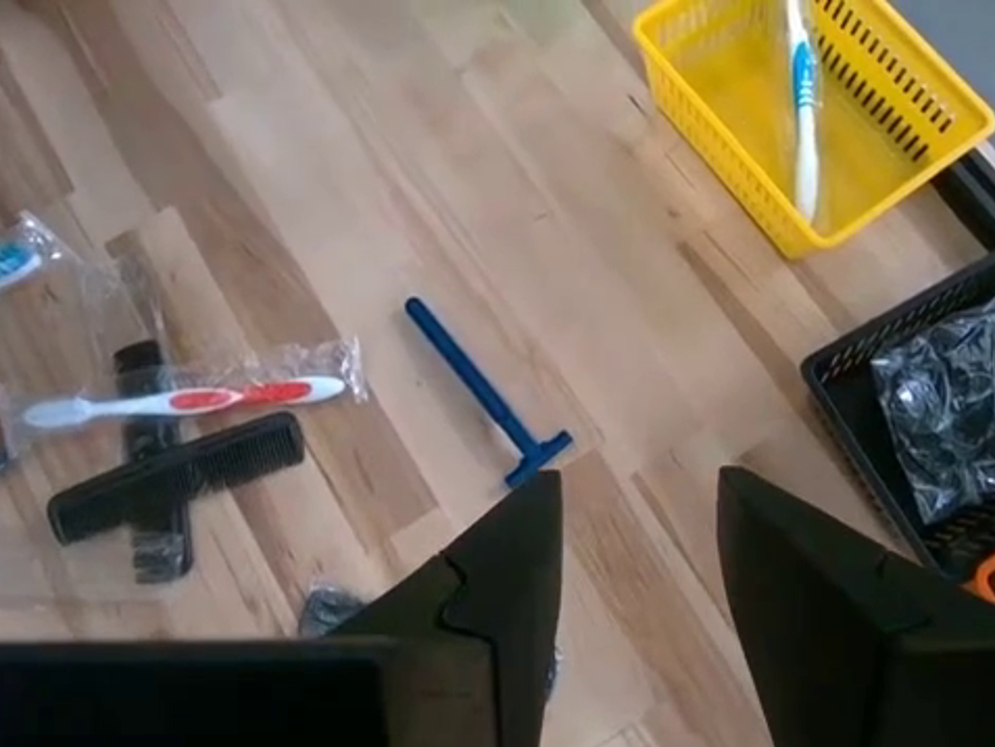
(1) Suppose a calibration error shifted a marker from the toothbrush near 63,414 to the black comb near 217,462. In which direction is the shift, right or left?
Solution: right
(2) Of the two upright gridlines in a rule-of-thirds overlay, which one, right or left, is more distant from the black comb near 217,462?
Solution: right
